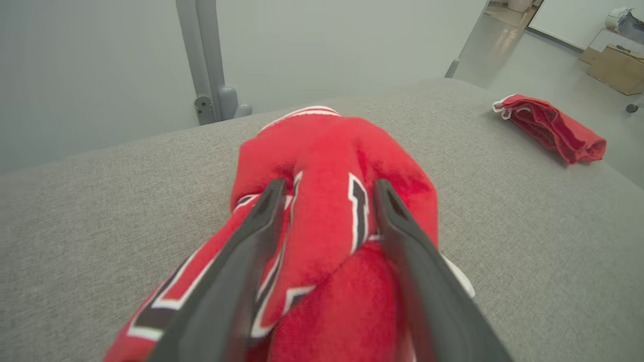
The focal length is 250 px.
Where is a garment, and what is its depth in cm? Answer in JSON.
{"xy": [562, 134], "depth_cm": 32.6}
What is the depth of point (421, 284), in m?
0.07
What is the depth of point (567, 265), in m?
0.22
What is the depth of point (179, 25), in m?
0.43
